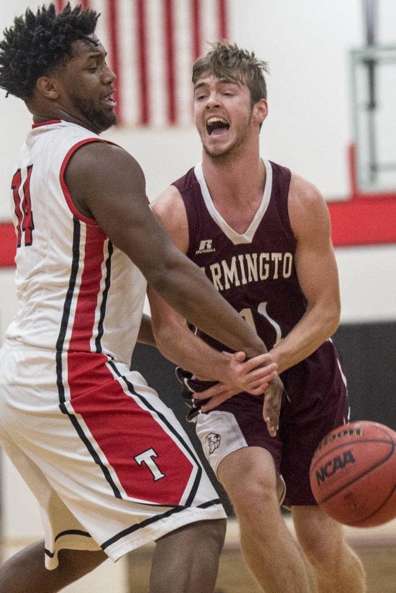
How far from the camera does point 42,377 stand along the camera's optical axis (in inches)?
184

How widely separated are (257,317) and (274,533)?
101 cm

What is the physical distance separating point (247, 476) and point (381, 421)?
494 centimetres

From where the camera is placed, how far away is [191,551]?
4.40m

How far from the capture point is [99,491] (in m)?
4.53

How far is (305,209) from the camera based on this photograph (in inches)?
245

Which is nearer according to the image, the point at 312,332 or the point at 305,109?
the point at 312,332

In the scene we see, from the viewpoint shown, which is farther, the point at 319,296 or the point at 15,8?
the point at 15,8

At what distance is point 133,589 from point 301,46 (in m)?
4.95

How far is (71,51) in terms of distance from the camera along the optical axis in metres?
4.97

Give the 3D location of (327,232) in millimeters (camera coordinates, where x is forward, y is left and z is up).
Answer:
(6266, -494, 245)

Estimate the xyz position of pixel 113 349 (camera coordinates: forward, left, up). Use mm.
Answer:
(4875, 250, -158)

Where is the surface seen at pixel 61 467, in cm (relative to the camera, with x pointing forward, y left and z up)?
(466, 39, -49)

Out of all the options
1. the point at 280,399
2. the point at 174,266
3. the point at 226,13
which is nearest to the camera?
the point at 174,266

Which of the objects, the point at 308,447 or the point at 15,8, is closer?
the point at 308,447

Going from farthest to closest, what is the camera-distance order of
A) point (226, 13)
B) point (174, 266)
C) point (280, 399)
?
point (226, 13) → point (280, 399) → point (174, 266)

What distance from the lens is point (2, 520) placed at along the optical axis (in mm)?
10820

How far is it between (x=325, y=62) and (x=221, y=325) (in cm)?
707

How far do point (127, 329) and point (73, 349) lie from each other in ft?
1.13

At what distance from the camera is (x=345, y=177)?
38.1ft

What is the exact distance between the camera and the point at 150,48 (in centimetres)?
1159

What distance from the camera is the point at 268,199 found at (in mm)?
6262

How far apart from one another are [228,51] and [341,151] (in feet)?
17.5
